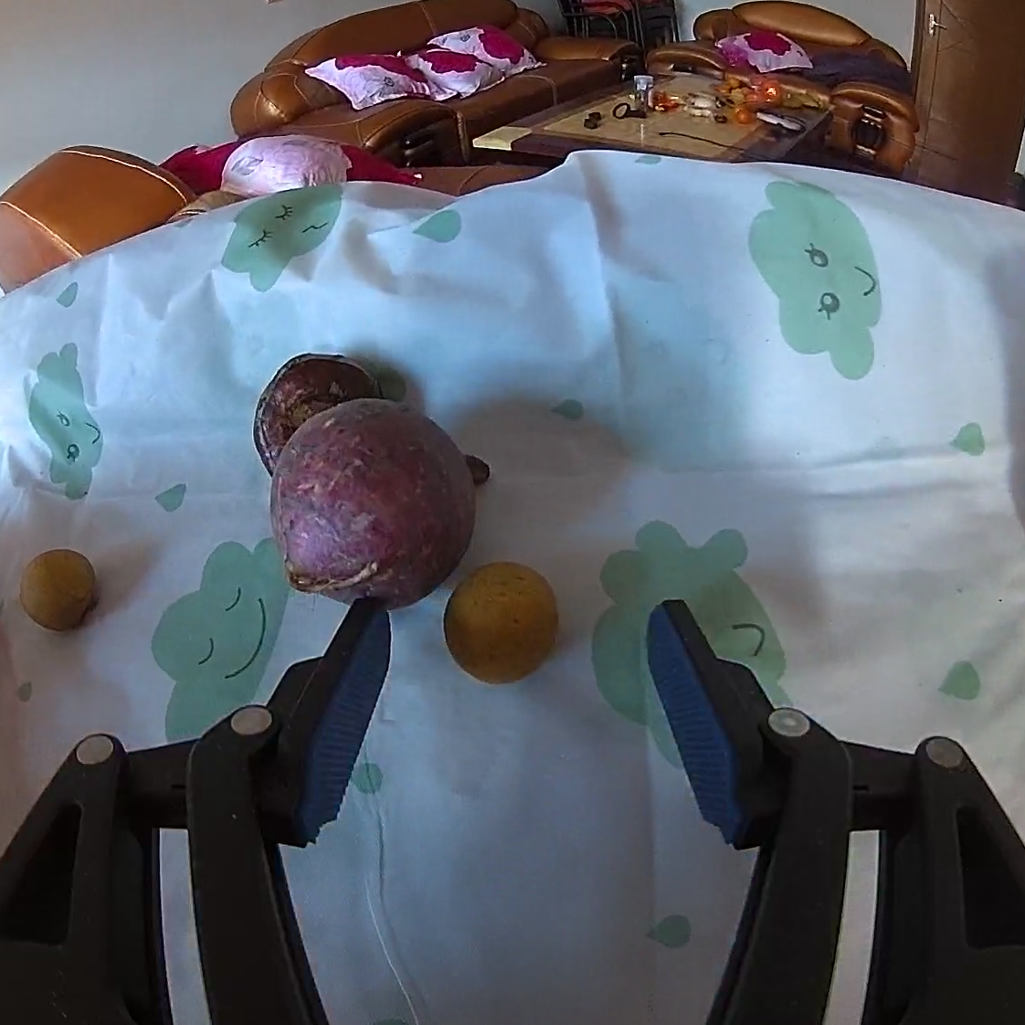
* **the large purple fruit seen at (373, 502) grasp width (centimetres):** 4.6
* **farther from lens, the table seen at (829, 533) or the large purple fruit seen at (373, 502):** table
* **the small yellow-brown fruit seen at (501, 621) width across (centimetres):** 2.5
